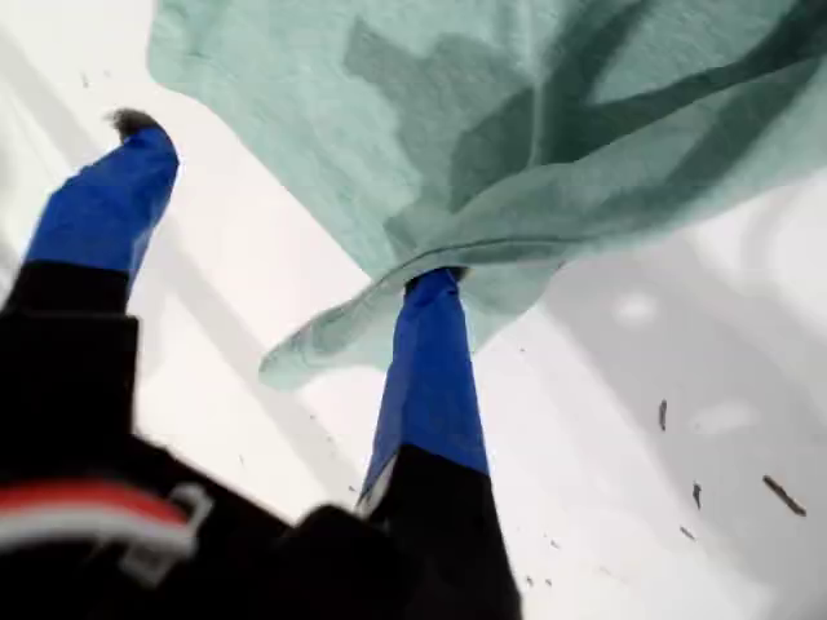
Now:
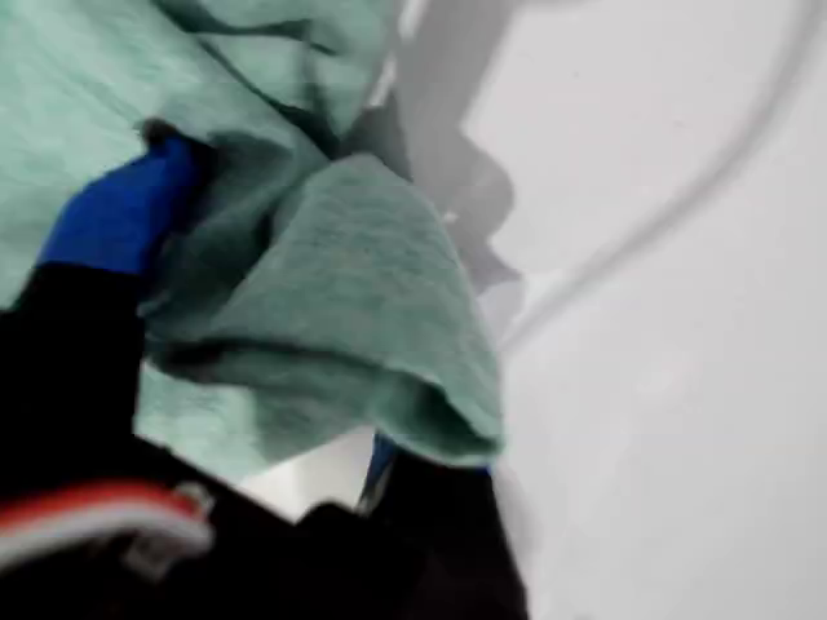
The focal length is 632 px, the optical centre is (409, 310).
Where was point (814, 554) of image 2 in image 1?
out of view
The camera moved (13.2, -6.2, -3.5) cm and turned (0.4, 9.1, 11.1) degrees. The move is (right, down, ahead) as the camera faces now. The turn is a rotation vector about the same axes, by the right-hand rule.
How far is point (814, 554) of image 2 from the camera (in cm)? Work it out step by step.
Match in image 1: out of view, so can't triangulate
Depth ≈ 18.7 cm
